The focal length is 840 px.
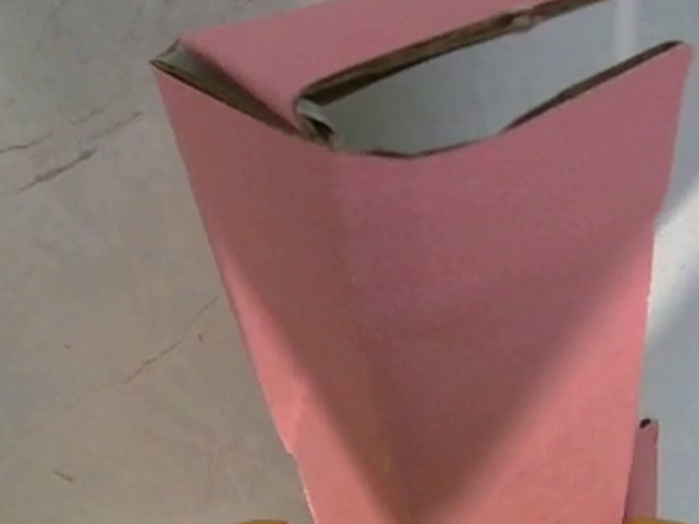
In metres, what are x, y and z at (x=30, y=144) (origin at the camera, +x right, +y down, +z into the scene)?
(-0.039, -0.014, 0.108)

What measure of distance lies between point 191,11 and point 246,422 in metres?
0.058

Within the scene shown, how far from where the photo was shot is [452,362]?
6.3 cm

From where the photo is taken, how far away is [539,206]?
6.2cm

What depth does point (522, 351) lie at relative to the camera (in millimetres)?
68

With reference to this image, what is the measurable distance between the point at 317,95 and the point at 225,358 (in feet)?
0.240

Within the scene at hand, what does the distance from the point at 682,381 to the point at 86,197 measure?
8.4 cm

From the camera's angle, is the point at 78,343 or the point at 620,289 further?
the point at 78,343

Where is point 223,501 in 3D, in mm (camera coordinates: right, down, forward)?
(-17, 33, 119)

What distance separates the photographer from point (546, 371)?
70 millimetres

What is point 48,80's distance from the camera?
10.9cm

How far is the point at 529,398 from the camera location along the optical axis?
0.070m

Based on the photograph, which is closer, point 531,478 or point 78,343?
point 531,478

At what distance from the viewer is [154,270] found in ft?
0.378

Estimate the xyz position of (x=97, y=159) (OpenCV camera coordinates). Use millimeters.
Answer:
(-32, -13, 112)

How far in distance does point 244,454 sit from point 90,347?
26 millimetres

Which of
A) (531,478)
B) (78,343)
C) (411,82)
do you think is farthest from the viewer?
(78,343)

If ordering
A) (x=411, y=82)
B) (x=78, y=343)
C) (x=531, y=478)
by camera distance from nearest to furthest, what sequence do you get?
(x=411, y=82), (x=531, y=478), (x=78, y=343)

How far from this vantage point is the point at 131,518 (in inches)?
4.46

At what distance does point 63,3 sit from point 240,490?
2.71 inches

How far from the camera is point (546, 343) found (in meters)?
0.069
